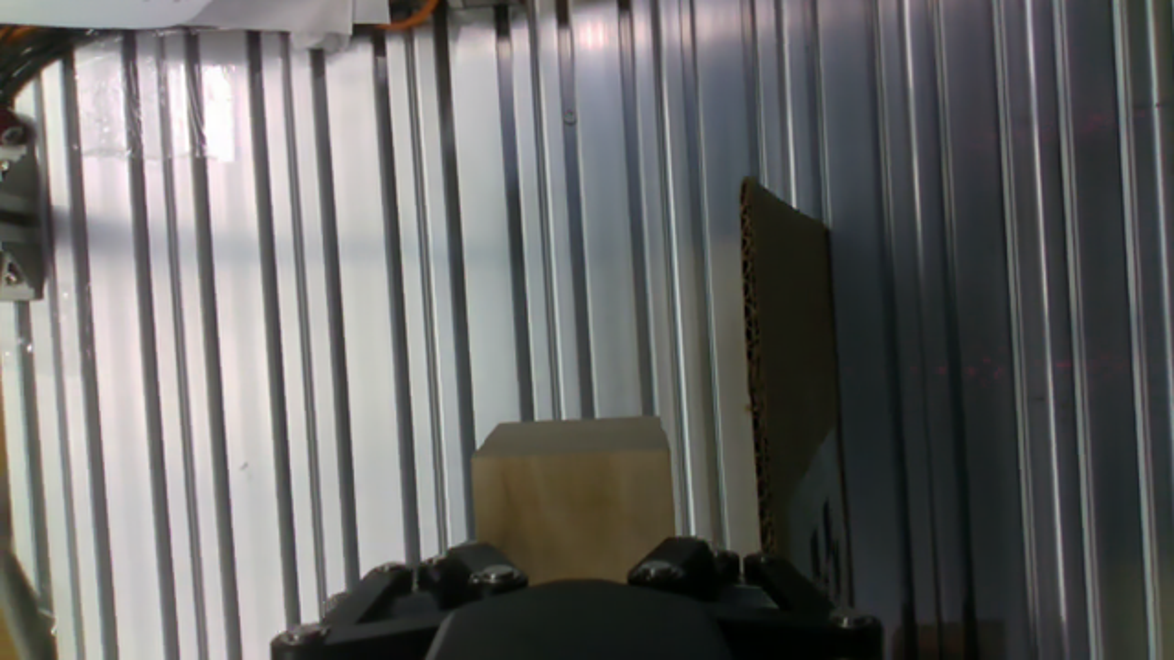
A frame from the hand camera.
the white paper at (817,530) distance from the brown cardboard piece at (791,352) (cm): 10.7
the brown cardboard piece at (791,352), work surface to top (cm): 25.7
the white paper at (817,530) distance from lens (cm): 40.8
